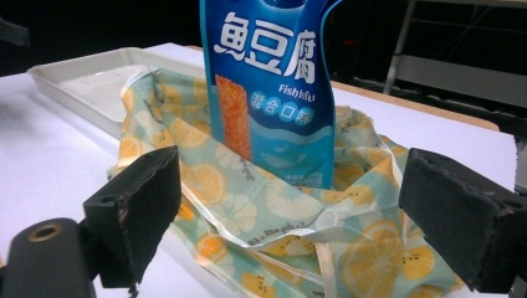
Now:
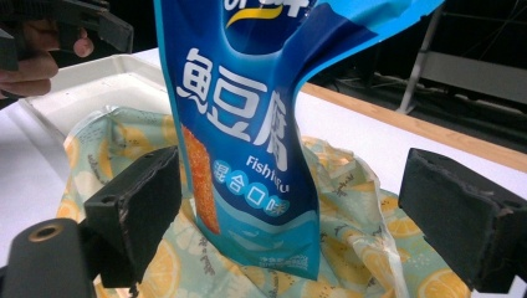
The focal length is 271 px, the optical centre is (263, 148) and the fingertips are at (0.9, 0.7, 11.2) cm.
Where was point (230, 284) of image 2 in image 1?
[268, 185]
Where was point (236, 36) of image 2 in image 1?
out of view
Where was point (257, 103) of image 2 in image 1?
[286, 45]
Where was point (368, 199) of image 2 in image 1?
[365, 132]
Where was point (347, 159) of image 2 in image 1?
[343, 112]
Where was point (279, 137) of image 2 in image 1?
[308, 58]
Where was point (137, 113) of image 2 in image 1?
[174, 74]
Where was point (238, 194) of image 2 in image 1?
[272, 114]
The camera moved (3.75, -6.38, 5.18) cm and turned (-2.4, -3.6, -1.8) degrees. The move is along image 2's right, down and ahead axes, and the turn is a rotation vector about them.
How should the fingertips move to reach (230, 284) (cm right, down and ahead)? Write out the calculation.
Match in image 1: (268, 185)
Lens distortion: small
Corrected for the turn = (268, 185) rotated by (2.4, 3.6, 1.8) degrees = (284, 174)
Disparity in y = 174 − 284 = -110 px
Pixels from centre = 174 − 148 = 26 px
Depth = (focal length × move down − pixels from centre × move ahead) ÷ disparity = (271 × (-6.38) − 26 × 5.18) ÷ (-110) = (-1728.98 − 134.68) ÷ (-110) = -1863.66 ÷ (-110) = 16.9 cm
Right of the camera = (x − centre x) × depth ÷ focal length = (230 − 263) × 16.9 ÷ 271 = -2.1 cm
Down from the camera = (y − centre y) × depth ÷ focal length = (284 − 148) × 16.9 ÷ 271 = 8.5 cm
Offset = (right, down, depth) − fingertips = (-2.1, 8.5, 16.9) − (0.9, 0.7, 11.2) = (-3.0, 7.8, 5.7) cm
Would closing now pinch that exact spot? no
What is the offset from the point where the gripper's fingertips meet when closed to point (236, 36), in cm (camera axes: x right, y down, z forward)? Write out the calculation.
Match in image 1: out of view, so can't triangulate
Depth ≈ 14.9 cm
Right of the camera = (x − centre x) × depth ÷ focal length = (236 − 263) × 14.9 ÷ 271 = -1.5 cm
Down from the camera = (y − centre y) × depth ÷ focal length = (36 − 148) × 14.9 ÷ 271 = -6.2 cm
Offset = (right, down, depth) − fingertips = (-1.5, -6.2, 14.9) − (0.9, 0.7, 11.2) = (-2.4, -6.9, 3.7) cm
Would closing now pinch that exact spot? no
